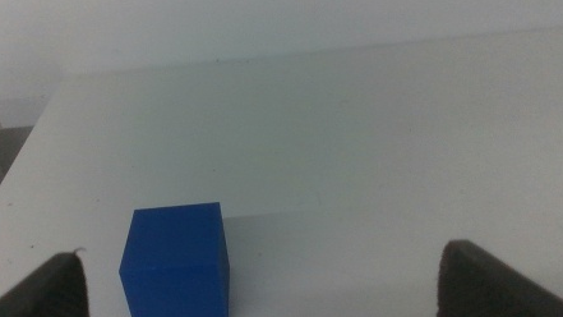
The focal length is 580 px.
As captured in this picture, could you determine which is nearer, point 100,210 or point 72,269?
point 72,269

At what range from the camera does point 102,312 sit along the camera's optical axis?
1.087ft

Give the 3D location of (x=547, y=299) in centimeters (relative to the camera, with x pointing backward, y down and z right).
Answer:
(-9.5, 2.2, 4.1)

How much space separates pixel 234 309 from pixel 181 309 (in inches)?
1.46

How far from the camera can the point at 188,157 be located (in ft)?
1.527

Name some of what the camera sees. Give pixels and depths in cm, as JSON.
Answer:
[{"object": "blue cube", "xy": [176, 269], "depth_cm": 28.6}]

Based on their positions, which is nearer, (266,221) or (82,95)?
(266,221)

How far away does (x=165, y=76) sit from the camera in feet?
1.973

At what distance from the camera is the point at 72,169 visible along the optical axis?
46.3 centimetres

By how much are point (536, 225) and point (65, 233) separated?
0.308 meters

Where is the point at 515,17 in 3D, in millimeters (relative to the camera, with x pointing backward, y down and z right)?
(-617, -147, 242)

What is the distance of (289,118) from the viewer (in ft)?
1.667

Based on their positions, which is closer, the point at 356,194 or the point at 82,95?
the point at 356,194

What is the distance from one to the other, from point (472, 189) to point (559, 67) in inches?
8.65

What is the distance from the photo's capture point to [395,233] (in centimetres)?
37.5

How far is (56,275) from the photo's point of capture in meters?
0.102

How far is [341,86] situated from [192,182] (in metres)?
0.191

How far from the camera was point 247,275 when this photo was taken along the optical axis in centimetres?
35.0
